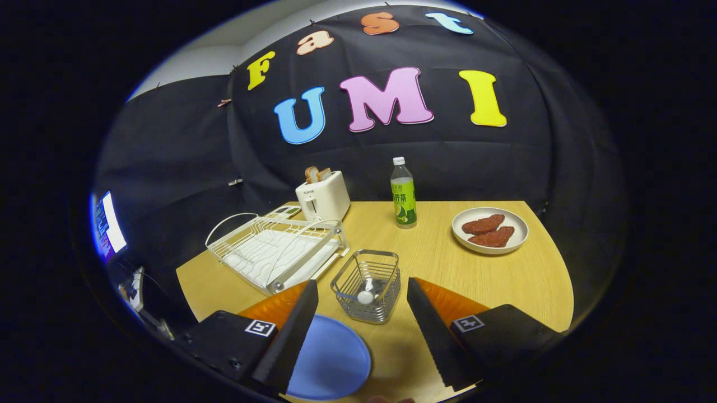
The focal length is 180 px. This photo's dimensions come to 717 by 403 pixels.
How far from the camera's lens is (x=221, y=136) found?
2.785ft

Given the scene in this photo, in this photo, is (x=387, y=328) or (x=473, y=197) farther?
(x=473, y=197)

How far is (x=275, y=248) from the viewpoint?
1.623 ft

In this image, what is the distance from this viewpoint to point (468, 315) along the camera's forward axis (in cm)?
7.5

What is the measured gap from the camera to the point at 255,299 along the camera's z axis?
1.022 feet

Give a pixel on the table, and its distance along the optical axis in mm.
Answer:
[425, 257], 372 mm

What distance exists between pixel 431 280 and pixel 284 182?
949 mm

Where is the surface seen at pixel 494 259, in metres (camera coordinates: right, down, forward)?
(0.267, 0.119, 0.290)

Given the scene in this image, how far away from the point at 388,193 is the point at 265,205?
84.5 centimetres

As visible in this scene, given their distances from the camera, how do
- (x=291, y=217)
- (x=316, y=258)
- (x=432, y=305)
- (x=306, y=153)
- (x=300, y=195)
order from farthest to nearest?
(x=306, y=153) > (x=291, y=217) > (x=300, y=195) > (x=316, y=258) > (x=432, y=305)

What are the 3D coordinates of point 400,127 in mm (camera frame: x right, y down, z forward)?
(140, -361, 633)

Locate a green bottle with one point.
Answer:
(403, 195)

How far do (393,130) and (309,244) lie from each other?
560mm

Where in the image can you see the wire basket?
[367,285]

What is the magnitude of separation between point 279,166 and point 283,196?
21.5 centimetres

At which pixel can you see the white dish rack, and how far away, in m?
(277,252), 0.477 m

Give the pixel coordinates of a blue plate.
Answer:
(330,358)

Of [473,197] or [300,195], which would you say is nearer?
[300,195]

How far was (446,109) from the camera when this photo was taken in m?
0.534

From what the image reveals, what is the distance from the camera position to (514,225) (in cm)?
35.5

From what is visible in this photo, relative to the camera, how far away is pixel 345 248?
18.41 inches

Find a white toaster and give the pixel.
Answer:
[324, 195]

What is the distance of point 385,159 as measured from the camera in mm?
719
